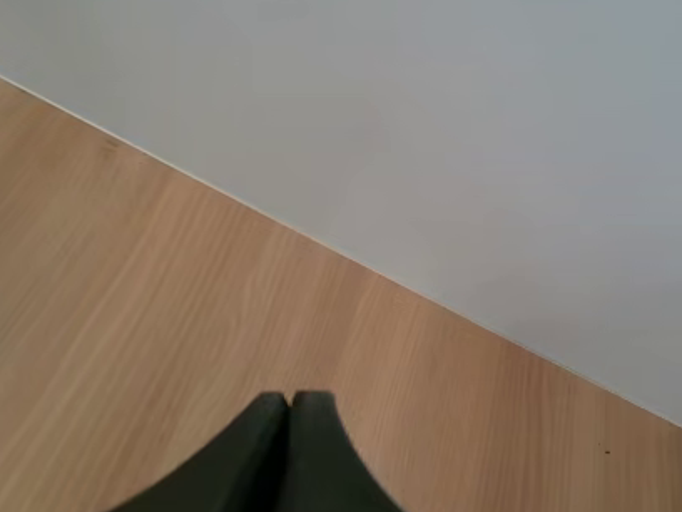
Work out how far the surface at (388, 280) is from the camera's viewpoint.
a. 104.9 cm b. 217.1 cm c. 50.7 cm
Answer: c
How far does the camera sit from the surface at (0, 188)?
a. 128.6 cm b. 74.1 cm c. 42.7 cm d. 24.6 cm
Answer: c
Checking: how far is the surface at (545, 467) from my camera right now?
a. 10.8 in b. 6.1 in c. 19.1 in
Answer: c
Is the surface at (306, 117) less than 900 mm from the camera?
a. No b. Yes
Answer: b
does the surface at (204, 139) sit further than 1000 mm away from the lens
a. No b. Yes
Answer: a
